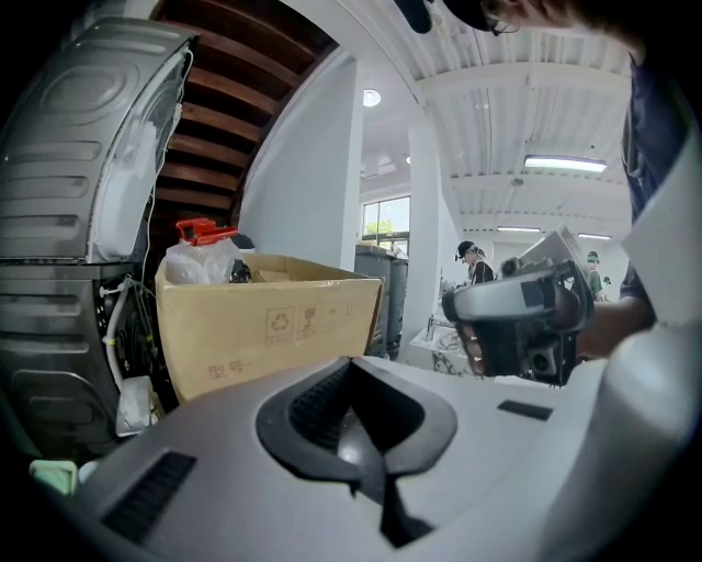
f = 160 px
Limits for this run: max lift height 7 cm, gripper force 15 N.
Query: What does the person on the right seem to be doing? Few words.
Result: Holding up a handheld device
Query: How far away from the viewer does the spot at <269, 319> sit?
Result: ~24.5 cm
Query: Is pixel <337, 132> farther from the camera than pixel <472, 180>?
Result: nope
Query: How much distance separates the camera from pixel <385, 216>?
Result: ~499.1 cm
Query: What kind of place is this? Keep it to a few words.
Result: Indoor room with white walls
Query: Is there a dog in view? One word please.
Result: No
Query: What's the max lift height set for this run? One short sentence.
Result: The max lift height is 7 cm.
